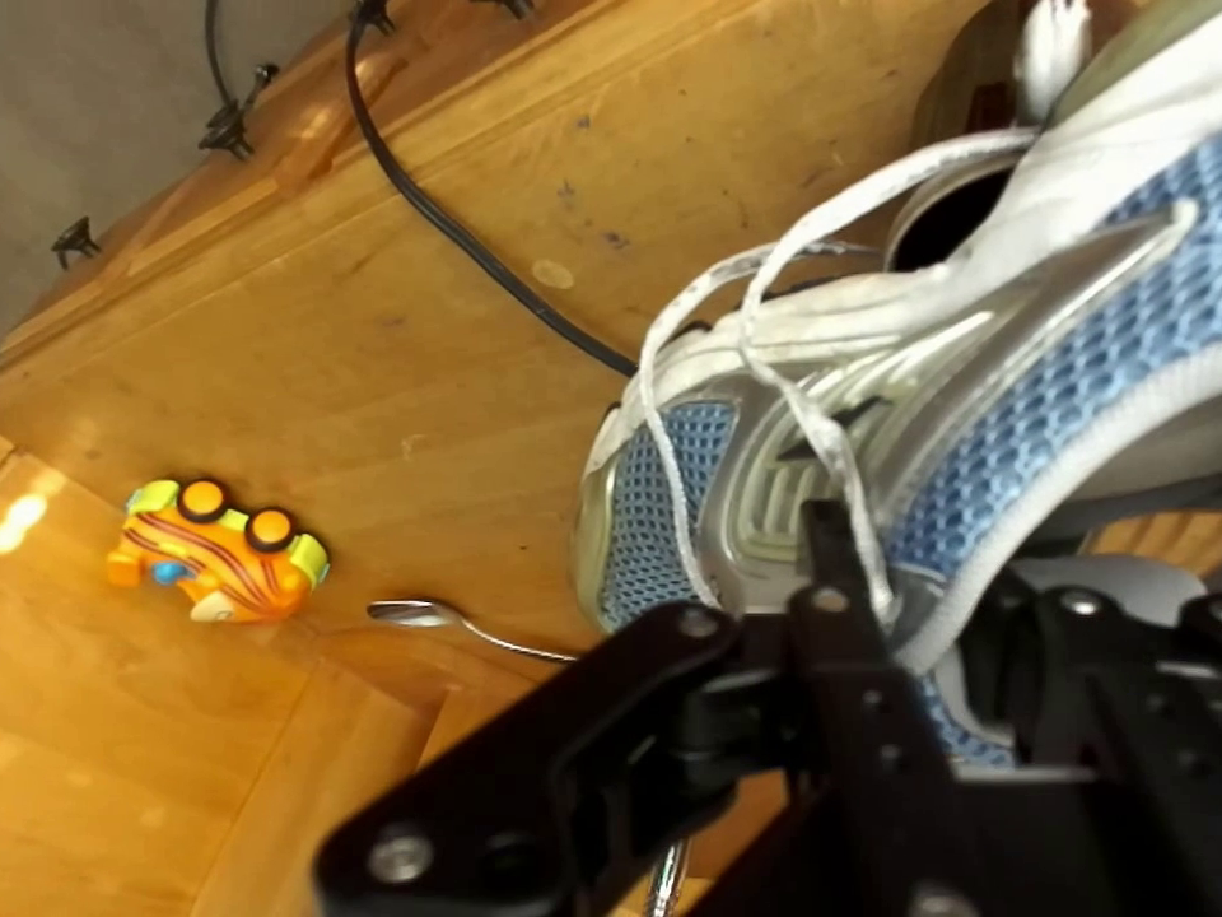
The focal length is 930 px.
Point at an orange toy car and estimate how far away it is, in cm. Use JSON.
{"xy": [248, 564], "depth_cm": 58.7}
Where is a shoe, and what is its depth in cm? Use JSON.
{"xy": [1211, 322], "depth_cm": 13.0}
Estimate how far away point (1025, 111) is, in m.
0.19
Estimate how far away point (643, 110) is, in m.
0.31
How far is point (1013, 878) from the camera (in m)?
0.08
